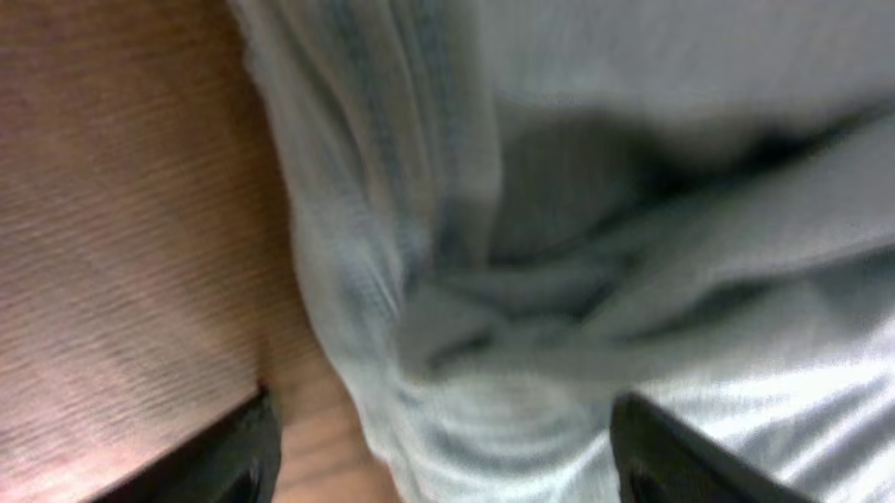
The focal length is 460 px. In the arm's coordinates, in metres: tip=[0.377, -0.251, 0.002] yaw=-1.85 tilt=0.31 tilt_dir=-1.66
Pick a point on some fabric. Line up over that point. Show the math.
Fabric: pixel (589, 172)
Where the gripper would land: (445, 413)
Error right in the picture ≈ 0.026 m
Error up in the picture ≈ 0.050 m
Picture right, in the arm's axes = (cos(yaw), sin(yaw)) = (cos(-1.85), sin(-1.85)) = (-0.276, -0.961)
Picture up, in the arm's axes = (-sin(yaw), cos(yaw)) = (0.961, -0.276)
Move = error right * picture right + error up * picture up = 0.026 * (-0.276, -0.961) + 0.050 * (0.961, -0.276) = (0.041, -0.039) m
New position = tip + move = (0.377, -0.251) + (0.041, -0.039) = (0.418, -0.290) m
Distance to move = sqrt(0.041^2 + (-0.039)^2) = 0.057 m
Lined up before the move (within 0.02 m)? 0.057 >= 0.02, so no
